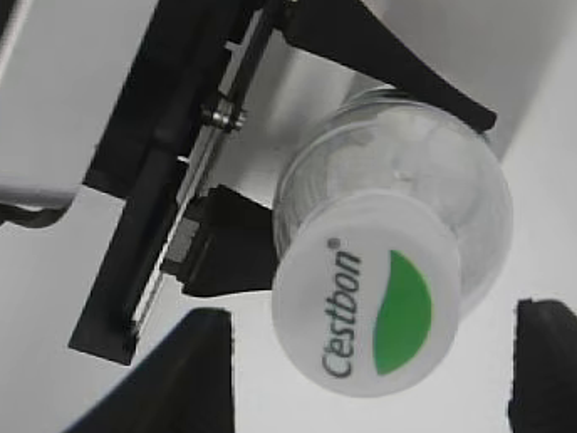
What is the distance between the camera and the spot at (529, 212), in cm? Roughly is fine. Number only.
29
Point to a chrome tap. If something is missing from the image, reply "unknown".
unknown
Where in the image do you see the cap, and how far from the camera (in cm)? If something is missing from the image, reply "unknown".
(364, 299), 13 centimetres
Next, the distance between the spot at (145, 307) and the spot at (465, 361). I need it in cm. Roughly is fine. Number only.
13
